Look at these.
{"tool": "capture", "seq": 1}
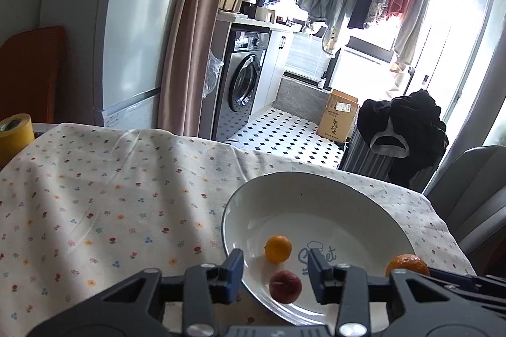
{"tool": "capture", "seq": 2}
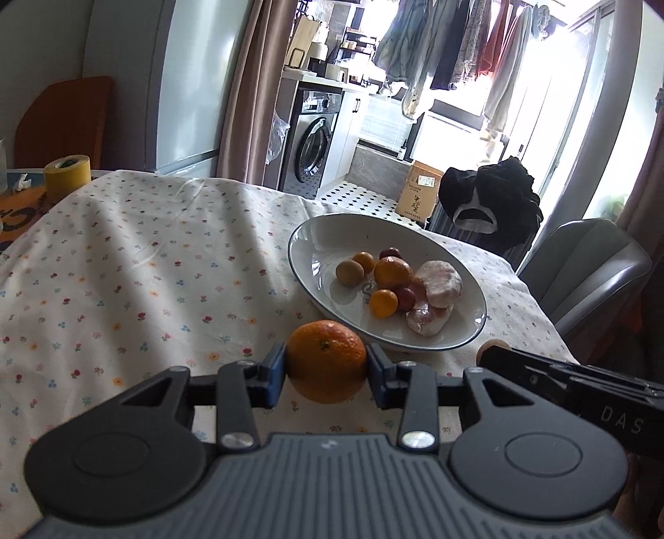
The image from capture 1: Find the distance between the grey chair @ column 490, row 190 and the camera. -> Approx. 27.5 inches
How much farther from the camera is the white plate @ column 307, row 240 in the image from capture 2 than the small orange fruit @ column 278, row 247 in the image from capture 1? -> 2.9 inches
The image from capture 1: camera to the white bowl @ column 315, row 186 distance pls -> Approx. 12.3 inches
